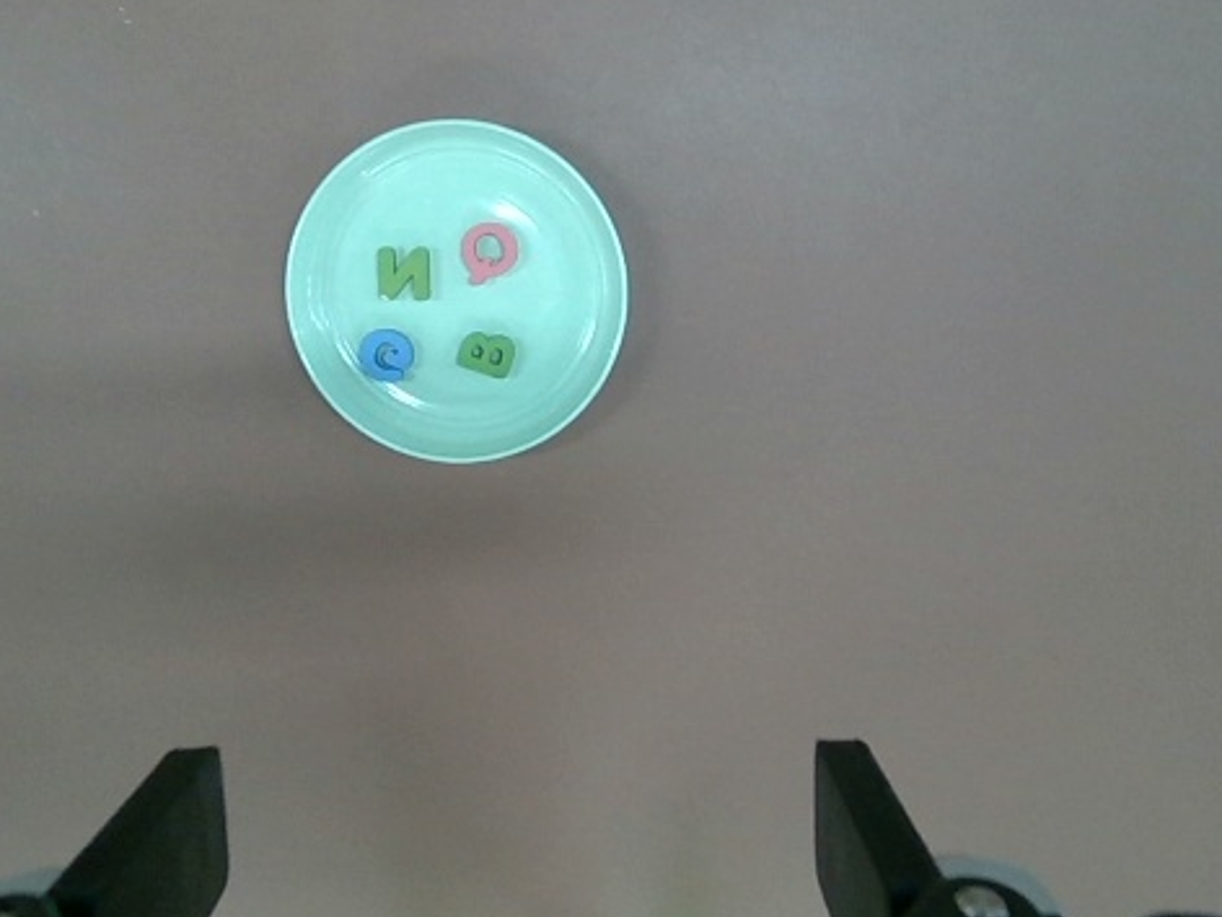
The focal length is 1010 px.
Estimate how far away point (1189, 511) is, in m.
0.620
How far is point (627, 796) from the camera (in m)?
0.663
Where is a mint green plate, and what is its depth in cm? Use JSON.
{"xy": [456, 262], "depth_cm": 59.6}
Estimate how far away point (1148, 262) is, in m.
0.592
